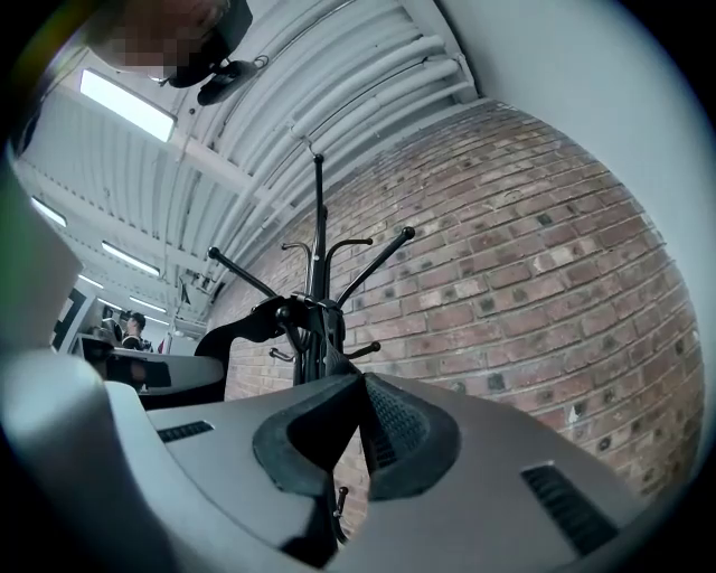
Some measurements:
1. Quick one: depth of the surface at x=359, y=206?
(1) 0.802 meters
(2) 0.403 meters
(1) 0.802 meters
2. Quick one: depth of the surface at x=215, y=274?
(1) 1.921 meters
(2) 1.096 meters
(1) 1.921 meters
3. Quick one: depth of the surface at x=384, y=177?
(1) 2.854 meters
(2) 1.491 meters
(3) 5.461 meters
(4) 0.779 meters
(4) 0.779 meters
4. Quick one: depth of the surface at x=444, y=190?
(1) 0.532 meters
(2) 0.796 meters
(1) 0.532 meters
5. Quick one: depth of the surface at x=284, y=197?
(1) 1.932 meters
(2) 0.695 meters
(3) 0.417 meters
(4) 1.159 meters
(4) 1.159 meters
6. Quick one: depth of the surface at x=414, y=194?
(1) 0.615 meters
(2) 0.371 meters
(1) 0.615 meters
